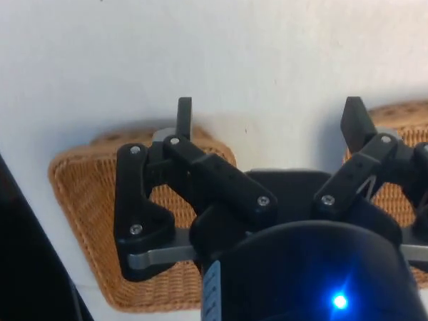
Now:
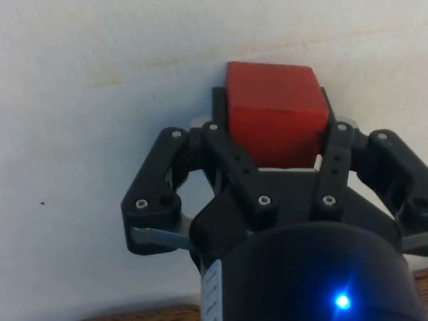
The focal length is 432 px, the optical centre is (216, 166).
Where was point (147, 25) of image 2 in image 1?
out of view
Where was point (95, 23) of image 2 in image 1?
out of view
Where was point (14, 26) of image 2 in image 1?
out of view
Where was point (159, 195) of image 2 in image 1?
moved
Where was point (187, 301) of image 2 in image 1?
[195, 122]
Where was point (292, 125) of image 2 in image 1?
out of view
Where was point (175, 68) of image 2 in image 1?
out of view
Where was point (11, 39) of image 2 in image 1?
out of view
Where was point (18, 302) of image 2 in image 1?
[56, 107]
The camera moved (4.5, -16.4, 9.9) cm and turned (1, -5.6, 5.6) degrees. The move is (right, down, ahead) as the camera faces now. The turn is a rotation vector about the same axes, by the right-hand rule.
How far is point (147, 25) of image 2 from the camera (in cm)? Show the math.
Same point in image 1: out of view, so can't triangulate
Estimated depth ≈ 23.4 cm
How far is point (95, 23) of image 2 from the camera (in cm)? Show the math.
Same point in image 1: out of view, so can't triangulate
Estimated depth ≈ 23.4 cm
